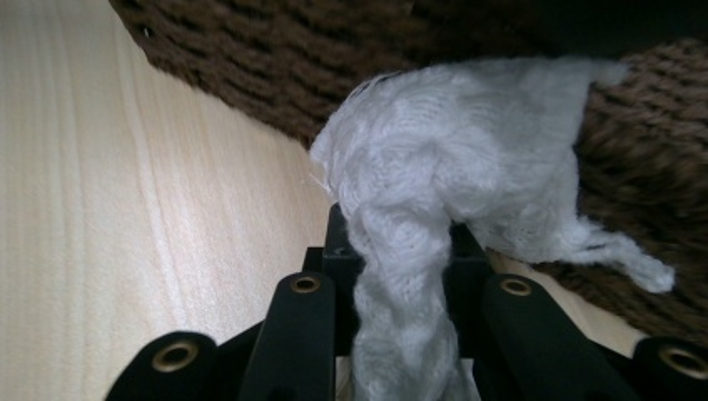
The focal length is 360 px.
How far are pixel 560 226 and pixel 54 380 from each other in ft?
0.463

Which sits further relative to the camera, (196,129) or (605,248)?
(196,129)

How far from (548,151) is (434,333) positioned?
1.54 inches

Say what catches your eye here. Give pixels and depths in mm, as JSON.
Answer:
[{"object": "cloth", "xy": [468, 151], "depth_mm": 66}]

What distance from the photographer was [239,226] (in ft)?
0.422

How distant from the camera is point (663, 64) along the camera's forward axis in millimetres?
175

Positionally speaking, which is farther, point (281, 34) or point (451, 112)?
point (281, 34)

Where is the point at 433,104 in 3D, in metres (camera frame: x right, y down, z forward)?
(0.015, -0.018, 0.067)

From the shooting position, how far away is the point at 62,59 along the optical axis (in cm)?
14.8

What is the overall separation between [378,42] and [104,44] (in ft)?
0.451

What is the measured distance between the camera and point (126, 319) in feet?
0.369

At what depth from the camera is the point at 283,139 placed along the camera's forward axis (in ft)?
0.474

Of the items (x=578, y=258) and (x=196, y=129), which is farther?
(x=196, y=129)

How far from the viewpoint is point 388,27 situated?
0.078 metres

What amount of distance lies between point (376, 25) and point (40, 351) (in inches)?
5.15

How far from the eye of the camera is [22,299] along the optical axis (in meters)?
0.112

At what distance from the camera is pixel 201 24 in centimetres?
11.2

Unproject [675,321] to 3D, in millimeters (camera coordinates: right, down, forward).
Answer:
(93, 35, 104)
